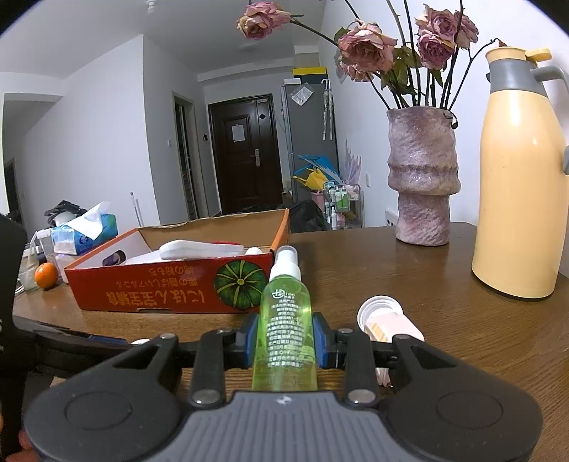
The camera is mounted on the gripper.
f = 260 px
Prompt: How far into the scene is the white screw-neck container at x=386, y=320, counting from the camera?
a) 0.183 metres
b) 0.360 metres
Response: a)

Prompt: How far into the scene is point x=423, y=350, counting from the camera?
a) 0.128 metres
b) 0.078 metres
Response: b)

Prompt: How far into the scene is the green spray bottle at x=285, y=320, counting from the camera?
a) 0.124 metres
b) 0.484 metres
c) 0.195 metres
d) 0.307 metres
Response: a)

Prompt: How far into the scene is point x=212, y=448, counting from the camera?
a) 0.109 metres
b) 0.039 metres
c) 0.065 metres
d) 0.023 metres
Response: b)

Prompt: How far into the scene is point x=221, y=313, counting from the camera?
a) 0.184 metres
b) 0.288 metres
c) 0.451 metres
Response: b)

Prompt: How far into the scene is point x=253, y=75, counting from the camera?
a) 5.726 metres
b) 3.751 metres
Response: b)

